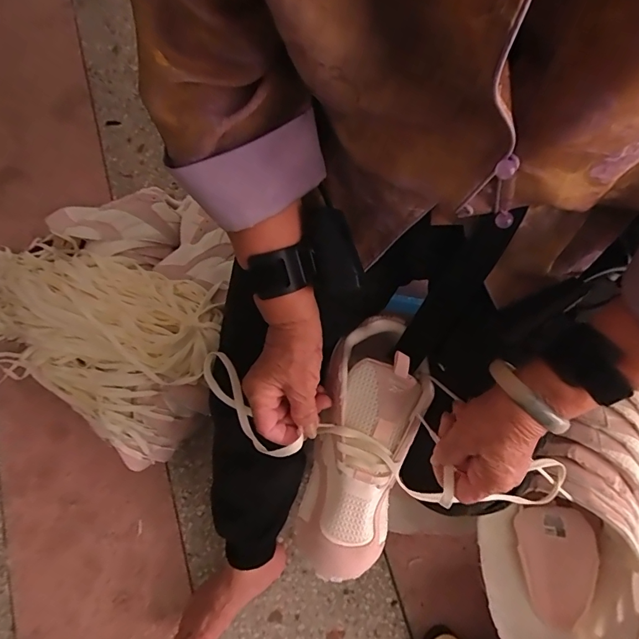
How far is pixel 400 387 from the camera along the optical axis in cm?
37.9

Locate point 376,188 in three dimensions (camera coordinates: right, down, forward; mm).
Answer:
(43, -98, 303)

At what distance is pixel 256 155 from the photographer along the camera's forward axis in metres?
0.28

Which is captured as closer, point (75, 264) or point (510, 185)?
point (510, 185)

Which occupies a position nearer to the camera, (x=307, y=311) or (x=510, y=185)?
(x=510, y=185)

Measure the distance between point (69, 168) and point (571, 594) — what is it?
122.9cm

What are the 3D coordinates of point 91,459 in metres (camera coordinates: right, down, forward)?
(-0.414, 0.254, 0.733)

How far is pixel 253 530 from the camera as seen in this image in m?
0.54

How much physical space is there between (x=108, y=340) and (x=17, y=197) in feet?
1.93

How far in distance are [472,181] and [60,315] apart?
60.8 centimetres

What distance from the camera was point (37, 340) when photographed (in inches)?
24.32

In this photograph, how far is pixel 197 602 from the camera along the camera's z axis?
2.080 ft

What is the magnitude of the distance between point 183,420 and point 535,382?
19.66 inches

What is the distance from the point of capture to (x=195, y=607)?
63.1 cm

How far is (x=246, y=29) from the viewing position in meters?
0.23

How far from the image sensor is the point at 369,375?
38.0 centimetres

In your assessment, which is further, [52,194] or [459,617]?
[52,194]

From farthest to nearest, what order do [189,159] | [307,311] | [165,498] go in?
[165,498]
[307,311]
[189,159]

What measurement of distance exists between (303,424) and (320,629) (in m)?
0.50

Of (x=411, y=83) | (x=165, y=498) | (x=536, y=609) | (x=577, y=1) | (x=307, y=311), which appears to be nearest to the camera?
(x=577, y=1)

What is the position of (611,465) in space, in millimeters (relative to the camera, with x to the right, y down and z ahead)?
(324, 163, 448)

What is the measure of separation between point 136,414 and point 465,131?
547mm

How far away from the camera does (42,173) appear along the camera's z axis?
94.9 centimetres
